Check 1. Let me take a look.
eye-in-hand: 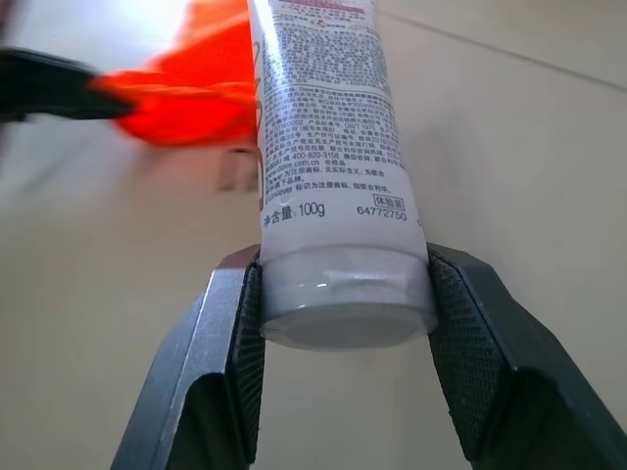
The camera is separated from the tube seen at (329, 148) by 9.2 centimeters.
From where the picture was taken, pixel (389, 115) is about 11.3 centimeters away.
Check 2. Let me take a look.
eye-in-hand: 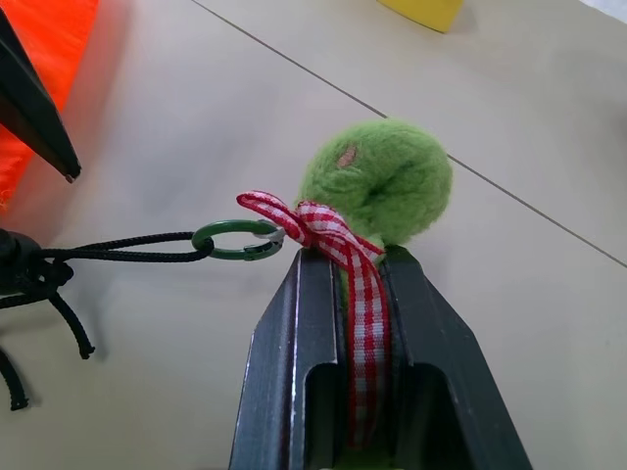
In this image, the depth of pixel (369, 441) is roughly 6.6 centimeters.
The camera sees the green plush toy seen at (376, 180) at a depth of 8.6 centimeters.
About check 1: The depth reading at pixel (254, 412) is 7.4 centimeters.
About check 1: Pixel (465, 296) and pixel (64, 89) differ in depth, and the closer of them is pixel (465, 296).
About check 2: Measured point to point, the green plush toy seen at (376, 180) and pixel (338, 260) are 2.2 centimeters apart.
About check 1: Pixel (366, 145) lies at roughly 9.6 centimeters from the camera.
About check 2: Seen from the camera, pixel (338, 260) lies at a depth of 7.5 centimeters.
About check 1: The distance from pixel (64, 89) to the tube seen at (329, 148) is 21.8 centimeters.
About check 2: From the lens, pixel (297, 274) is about 7.3 centimeters away.
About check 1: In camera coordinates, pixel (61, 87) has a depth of 23.2 centimeters.
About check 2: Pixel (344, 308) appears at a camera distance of 6.9 centimeters.
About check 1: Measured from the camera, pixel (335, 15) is 12.6 centimeters away.
